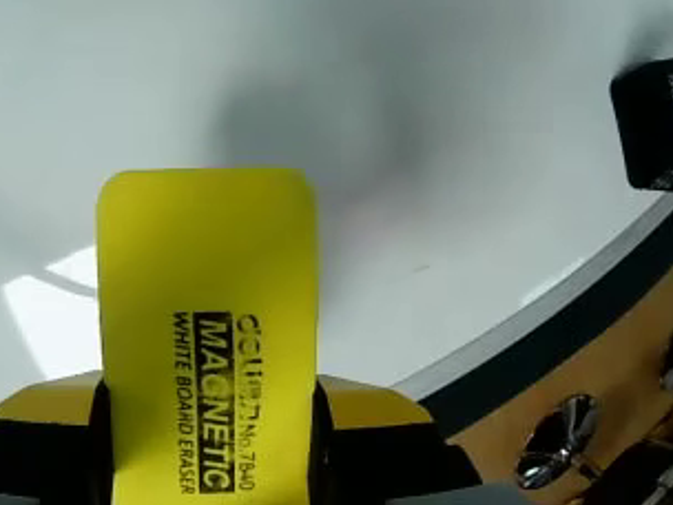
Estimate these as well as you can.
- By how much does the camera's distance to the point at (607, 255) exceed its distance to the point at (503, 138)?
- 42 millimeters.
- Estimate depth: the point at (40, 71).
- 161 millimeters.
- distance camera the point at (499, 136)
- 229 millimeters.
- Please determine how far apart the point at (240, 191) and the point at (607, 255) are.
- 270 millimeters.
